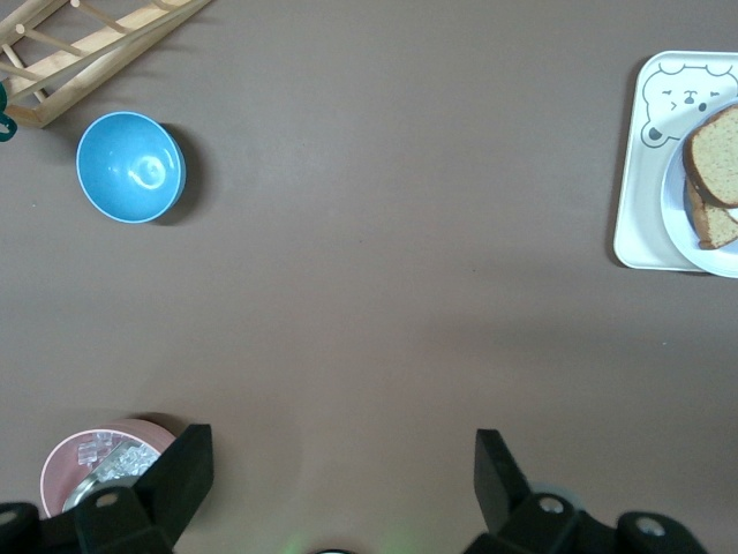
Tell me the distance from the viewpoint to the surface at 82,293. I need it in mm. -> 641 mm.
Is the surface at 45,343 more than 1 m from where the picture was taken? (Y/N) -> N.
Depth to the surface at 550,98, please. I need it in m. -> 0.565 m.
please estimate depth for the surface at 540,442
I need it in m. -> 0.644 m.
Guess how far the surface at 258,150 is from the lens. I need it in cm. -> 59.4 cm.
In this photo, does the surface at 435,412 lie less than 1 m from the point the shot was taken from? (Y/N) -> Y.
